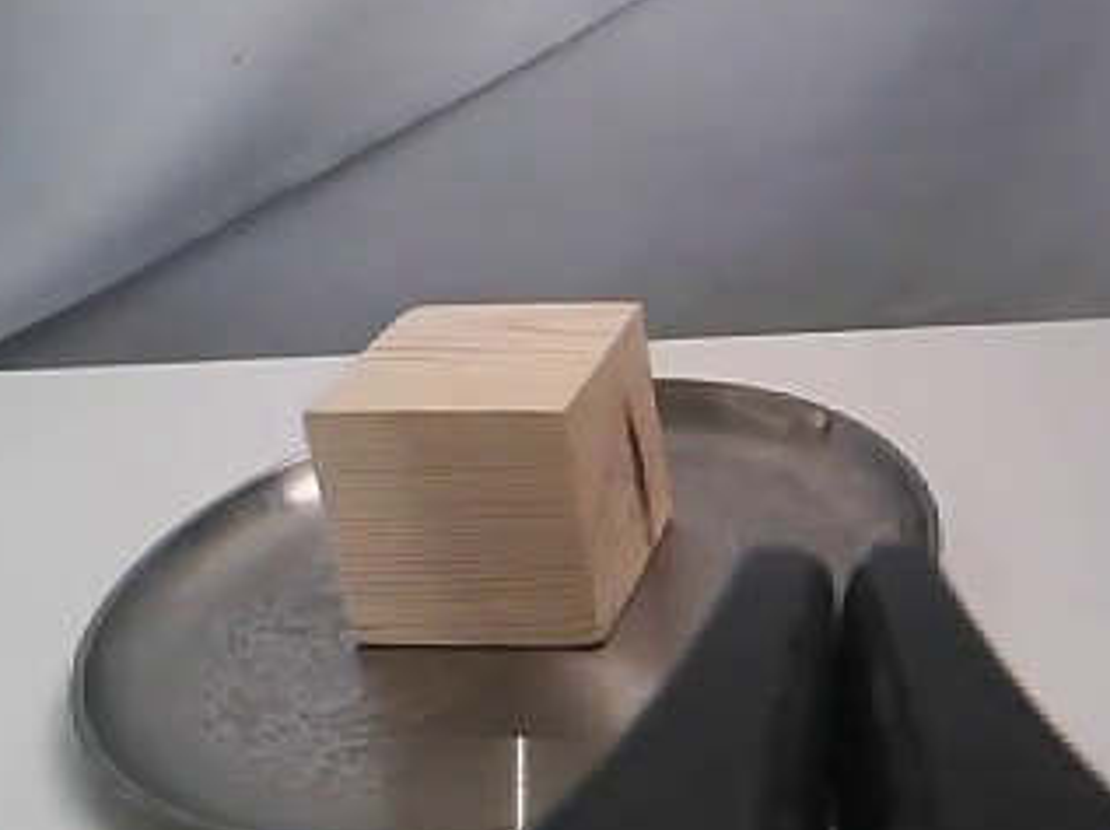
Does hugging the left side of the frame give more or less clearance from the plate at pixel (239,688) than hugging the right side?
(a) less (b) more
Answer: a
Which side of centre would the plate at pixel (239,688) appear on in a copy of this photo wrongly mirrored left-to-right once, right or left?
(a) right (b) left
Answer: a
